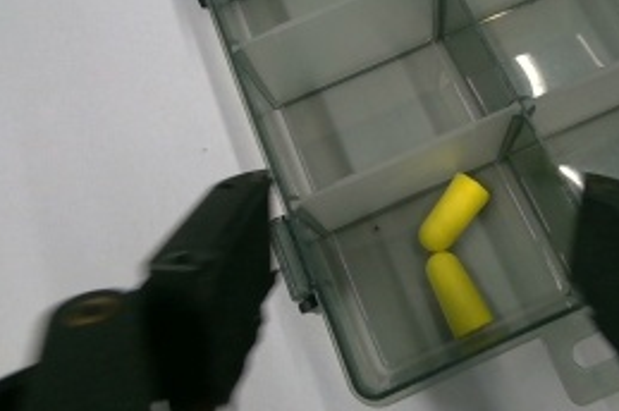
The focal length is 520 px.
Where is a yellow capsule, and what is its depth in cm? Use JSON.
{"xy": [462, 304], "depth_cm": 14.2}
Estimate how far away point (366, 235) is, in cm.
16.6
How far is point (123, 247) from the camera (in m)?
0.174
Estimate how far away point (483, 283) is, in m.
0.158
